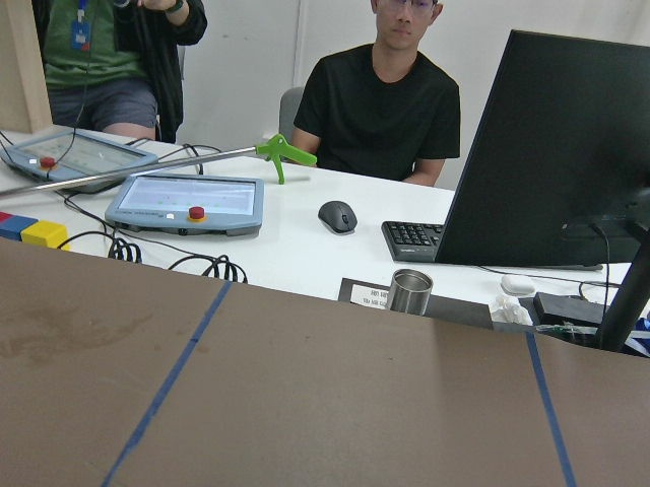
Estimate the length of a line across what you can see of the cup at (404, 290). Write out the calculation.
True span ~ 5.5 cm
Edge pixels: (390, 287), (430, 296)
Span in the image = sqrt((430 - 390)**2 + (296 - 287)**2) = 41 px
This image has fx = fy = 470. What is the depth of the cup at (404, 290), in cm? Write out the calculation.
Depth = focal length * true span / span in the image = 470 * 5.5 / 41 = 63.0 cm
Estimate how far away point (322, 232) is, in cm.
98.0
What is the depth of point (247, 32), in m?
2.299
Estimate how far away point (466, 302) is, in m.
0.710
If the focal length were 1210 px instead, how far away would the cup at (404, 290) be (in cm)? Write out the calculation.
Depth = focal length * true span / span in the image = 1210 * 5.5 / 41 = 162.3 cm
